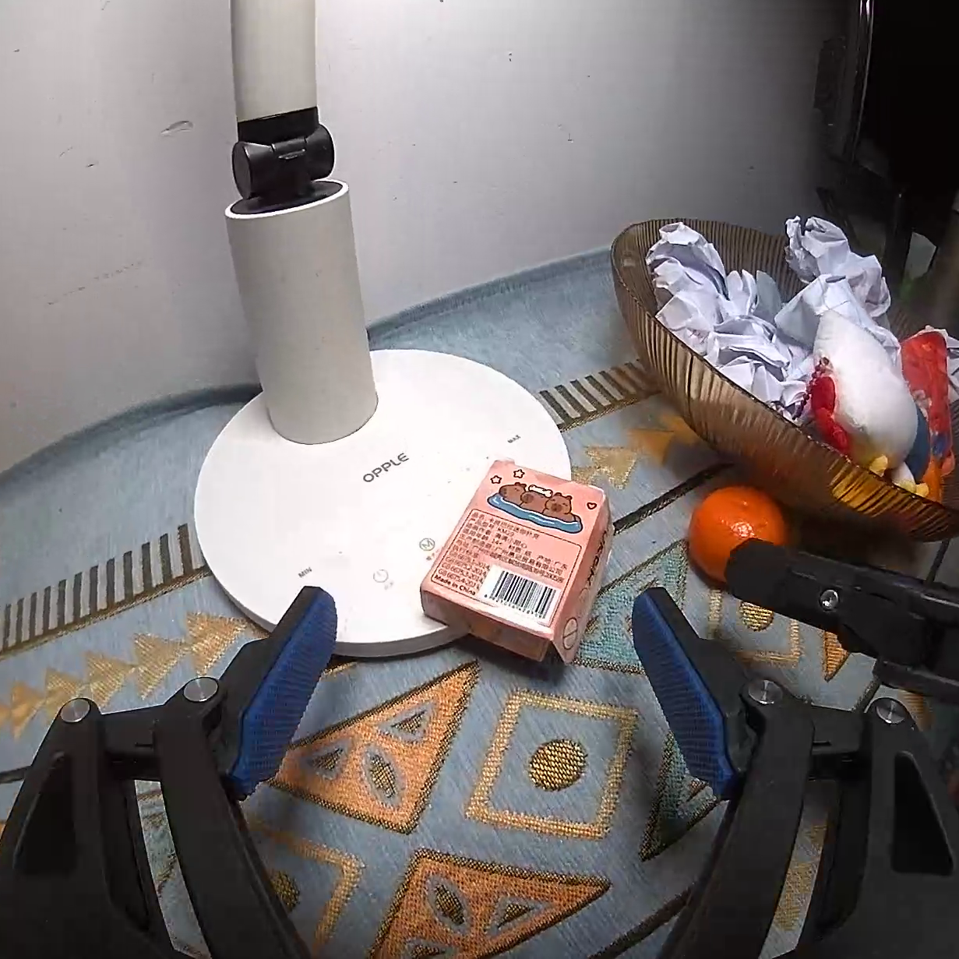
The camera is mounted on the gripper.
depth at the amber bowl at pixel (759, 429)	14 centimeters
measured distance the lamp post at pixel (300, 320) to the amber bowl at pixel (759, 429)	16 centimeters
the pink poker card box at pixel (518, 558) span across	5 centimeters
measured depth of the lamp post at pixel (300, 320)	16 centimeters
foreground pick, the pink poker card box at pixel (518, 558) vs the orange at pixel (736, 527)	the pink poker card box
